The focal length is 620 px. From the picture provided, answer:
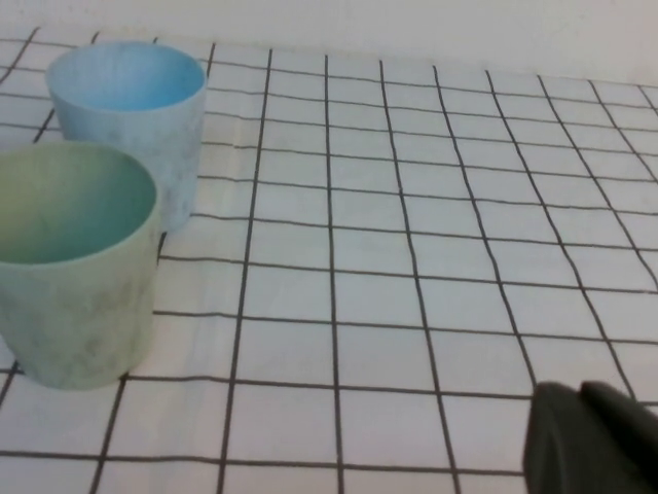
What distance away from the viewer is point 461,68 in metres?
0.567

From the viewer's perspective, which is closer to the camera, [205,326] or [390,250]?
[205,326]

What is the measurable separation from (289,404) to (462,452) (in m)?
0.079

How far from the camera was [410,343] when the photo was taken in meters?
0.317

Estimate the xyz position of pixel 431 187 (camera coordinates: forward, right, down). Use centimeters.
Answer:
(42.3, 7.1, -4.9)

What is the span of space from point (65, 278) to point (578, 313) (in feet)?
0.872

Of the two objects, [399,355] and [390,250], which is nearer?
[399,355]

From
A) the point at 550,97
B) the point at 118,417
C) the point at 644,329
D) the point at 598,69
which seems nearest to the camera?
the point at 118,417

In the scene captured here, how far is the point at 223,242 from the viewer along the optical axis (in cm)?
35.7

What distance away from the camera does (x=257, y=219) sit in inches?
14.77

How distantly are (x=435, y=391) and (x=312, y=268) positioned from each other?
0.099 m

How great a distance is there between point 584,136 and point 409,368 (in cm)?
29.9

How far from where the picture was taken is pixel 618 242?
402 millimetres

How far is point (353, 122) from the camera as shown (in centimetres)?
47.4

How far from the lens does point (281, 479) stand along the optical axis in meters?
0.255

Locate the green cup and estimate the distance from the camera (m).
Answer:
(73, 263), 0.213 m

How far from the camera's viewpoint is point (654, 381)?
317mm

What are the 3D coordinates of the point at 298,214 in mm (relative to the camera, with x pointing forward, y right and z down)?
(384, -17, -28)
